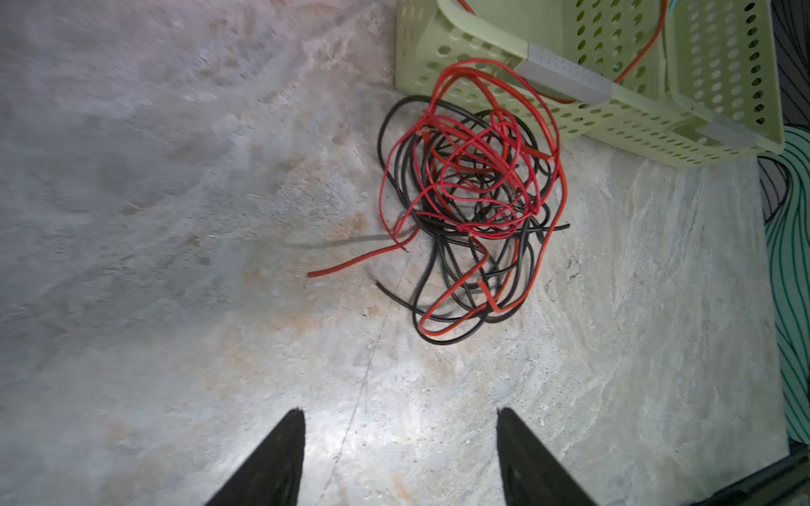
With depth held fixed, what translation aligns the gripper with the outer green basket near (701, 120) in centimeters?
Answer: 27.0 to the right / 7.9 up
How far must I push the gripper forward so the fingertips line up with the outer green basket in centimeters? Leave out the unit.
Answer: 21.1
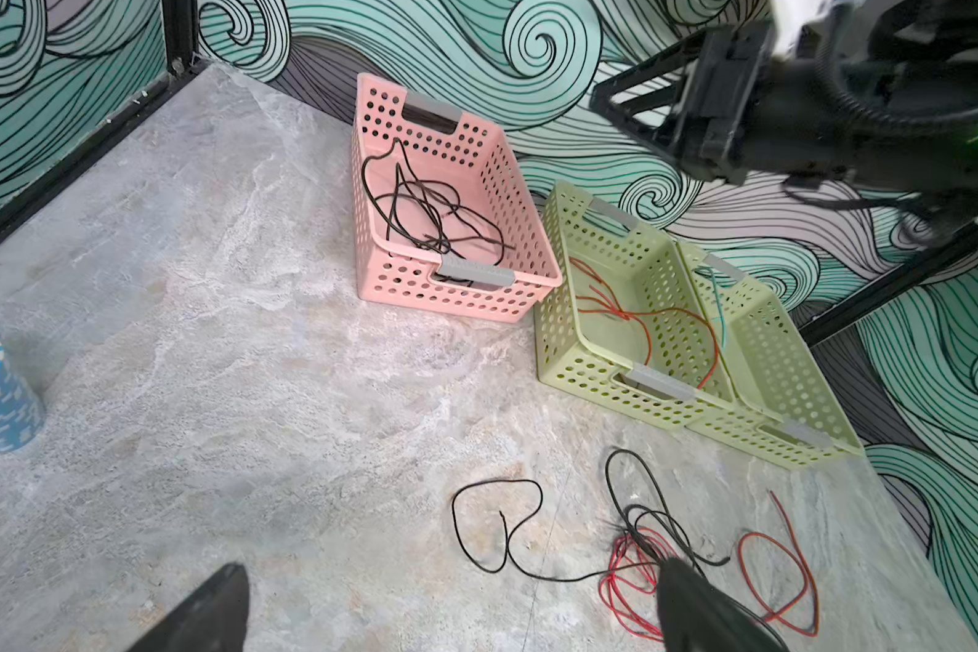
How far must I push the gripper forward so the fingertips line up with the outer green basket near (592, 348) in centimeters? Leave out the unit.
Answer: 28.9
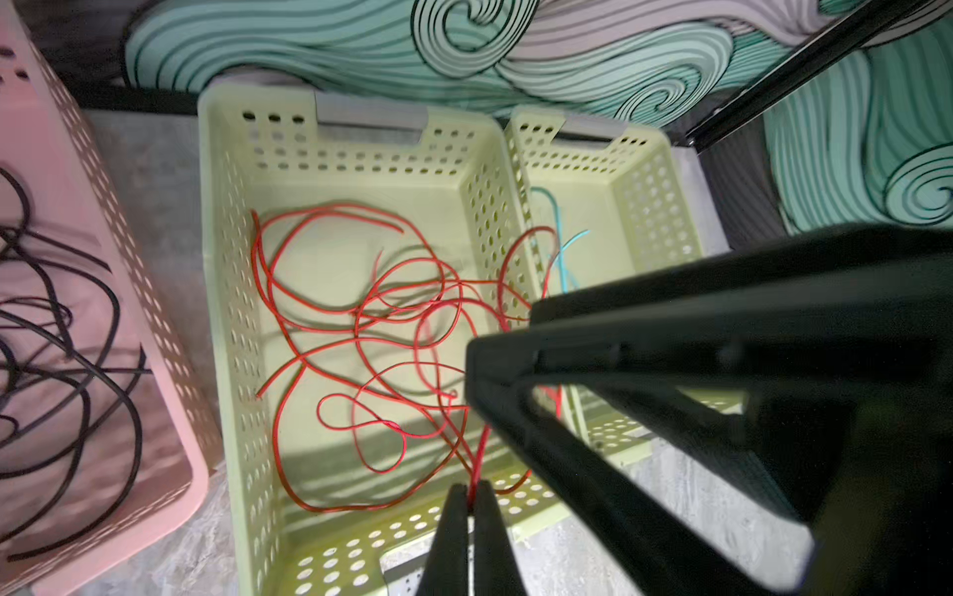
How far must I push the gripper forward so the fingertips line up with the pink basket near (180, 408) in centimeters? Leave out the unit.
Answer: 6.5
